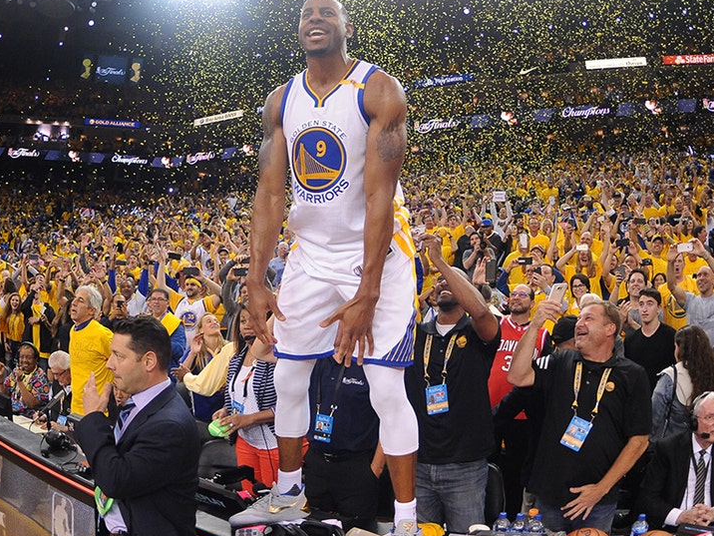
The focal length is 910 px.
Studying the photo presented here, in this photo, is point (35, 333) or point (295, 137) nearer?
point (295, 137)

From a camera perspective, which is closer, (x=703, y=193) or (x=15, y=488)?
(x=15, y=488)

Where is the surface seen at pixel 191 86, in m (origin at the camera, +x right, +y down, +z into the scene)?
(-5.33, -5.86, 29.28)

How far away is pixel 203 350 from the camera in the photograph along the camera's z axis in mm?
5956

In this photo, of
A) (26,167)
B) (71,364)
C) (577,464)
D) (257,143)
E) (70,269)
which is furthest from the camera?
(26,167)

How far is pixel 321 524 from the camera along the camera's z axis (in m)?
3.17

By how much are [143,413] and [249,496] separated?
91 centimetres

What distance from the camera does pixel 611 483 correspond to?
3.64 m

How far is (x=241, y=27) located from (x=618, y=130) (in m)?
11.8

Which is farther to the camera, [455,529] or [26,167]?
[26,167]

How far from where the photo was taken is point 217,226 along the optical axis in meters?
12.8

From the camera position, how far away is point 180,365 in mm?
6046

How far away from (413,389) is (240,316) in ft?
4.10

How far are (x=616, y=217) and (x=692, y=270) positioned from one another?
3.26 metres

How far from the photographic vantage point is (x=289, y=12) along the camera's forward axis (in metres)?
23.6

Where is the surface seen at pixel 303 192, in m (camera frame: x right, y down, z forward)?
(-0.18, -0.26, 3.12)

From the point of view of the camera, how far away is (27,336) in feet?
28.7

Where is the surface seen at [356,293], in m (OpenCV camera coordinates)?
(0.00, 0.08, 2.94)

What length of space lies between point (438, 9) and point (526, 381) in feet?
79.6

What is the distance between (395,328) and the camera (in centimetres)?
302

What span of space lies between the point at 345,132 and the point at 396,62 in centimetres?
2624

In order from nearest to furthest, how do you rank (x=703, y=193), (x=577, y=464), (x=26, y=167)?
(x=577, y=464) → (x=703, y=193) → (x=26, y=167)

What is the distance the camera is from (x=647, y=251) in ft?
26.8
